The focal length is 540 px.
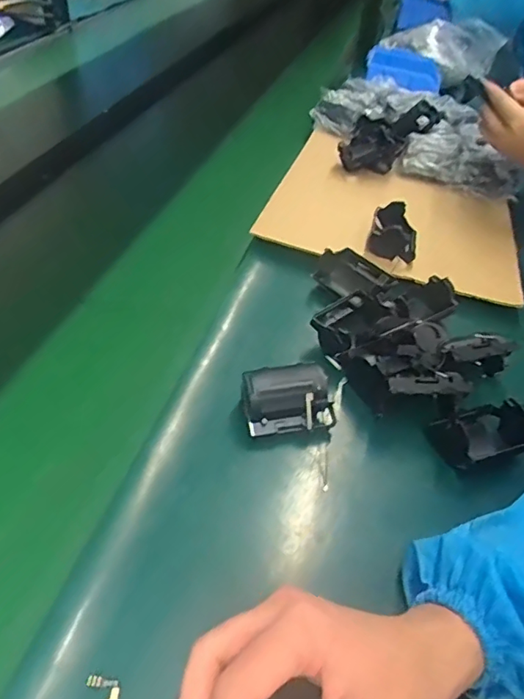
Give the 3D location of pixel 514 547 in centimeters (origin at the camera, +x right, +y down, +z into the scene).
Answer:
(14.7, 11.5, 31.2)

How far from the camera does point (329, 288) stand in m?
0.56

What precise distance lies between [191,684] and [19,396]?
1.026 ft

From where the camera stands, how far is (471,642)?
10.81 inches

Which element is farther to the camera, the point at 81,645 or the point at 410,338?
the point at 410,338

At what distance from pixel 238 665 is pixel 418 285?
42.1cm

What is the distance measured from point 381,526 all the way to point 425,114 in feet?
2.02

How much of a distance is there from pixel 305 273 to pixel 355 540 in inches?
10.72

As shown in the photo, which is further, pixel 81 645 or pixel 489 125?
pixel 489 125

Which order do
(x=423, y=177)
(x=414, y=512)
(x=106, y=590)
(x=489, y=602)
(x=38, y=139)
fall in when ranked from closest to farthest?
(x=489, y=602), (x=106, y=590), (x=414, y=512), (x=423, y=177), (x=38, y=139)

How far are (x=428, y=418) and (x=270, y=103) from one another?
0.64 m

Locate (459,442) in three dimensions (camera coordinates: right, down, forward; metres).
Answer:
(0.149, 0.070, 0.405)

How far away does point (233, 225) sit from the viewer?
0.79 m

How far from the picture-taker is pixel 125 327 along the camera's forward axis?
20.37 inches

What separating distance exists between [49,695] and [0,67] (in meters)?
1.06

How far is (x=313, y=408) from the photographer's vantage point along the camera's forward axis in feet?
1.38

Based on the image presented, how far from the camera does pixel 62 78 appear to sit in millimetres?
1309

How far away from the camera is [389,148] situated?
2.417ft

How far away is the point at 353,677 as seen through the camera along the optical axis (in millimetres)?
240

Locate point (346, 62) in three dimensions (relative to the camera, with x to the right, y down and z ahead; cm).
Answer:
(14.8, -50.3, 94.4)

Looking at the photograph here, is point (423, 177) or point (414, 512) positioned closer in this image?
point (414, 512)

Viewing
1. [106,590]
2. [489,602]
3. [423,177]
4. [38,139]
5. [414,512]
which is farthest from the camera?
[38,139]

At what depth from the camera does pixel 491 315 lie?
56.1cm
